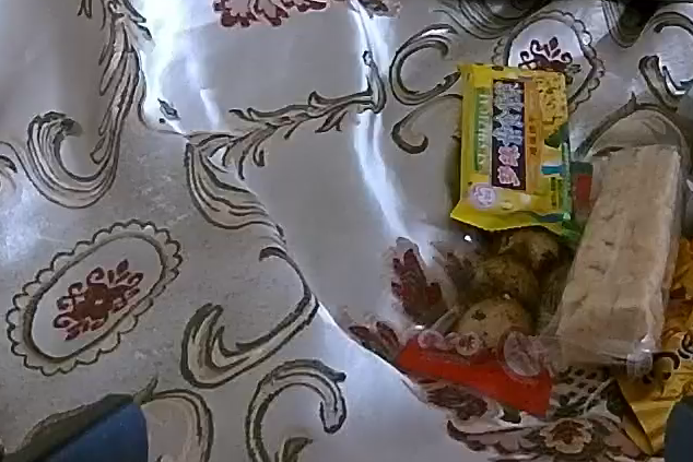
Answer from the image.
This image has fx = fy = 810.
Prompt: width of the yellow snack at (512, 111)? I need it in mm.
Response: 51

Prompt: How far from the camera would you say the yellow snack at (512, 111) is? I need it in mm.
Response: 393

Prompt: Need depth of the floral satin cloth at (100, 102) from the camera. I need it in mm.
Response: 356

